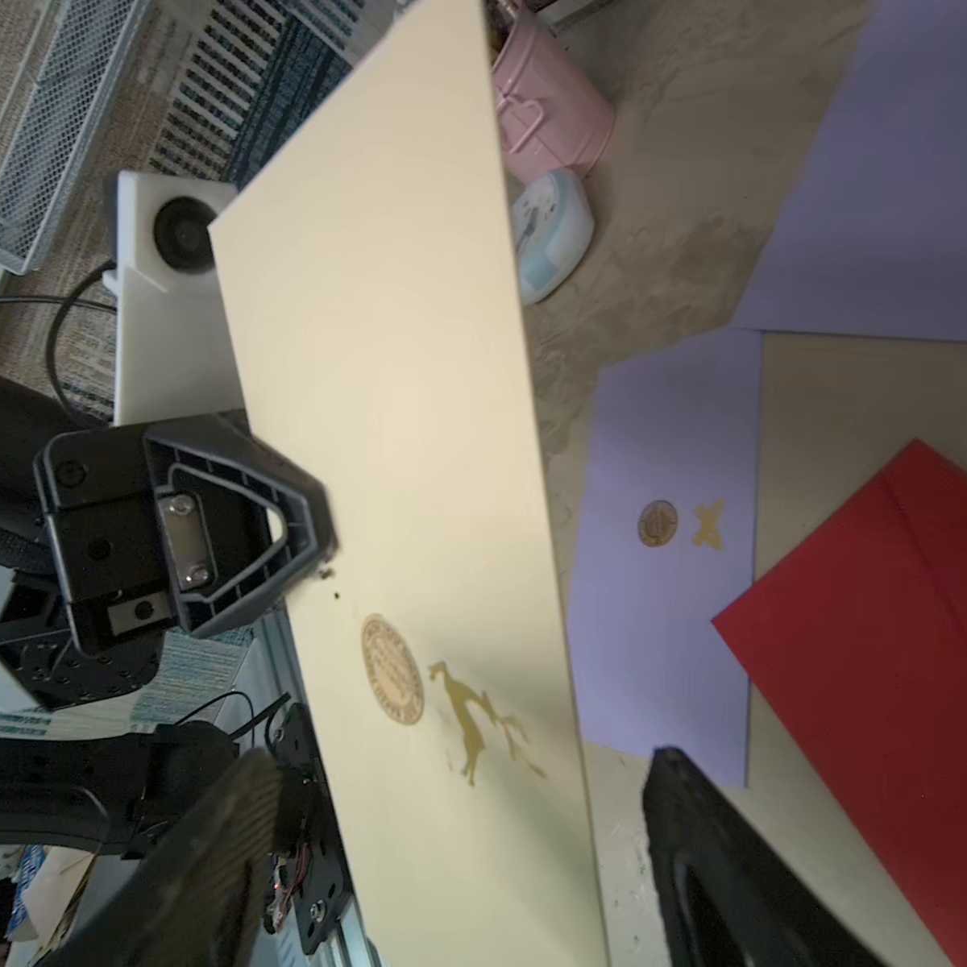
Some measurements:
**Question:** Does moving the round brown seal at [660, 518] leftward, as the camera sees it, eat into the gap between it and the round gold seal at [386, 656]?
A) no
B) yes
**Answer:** B

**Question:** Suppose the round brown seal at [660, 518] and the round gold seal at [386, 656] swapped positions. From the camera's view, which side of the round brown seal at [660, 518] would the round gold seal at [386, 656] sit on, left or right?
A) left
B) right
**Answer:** B

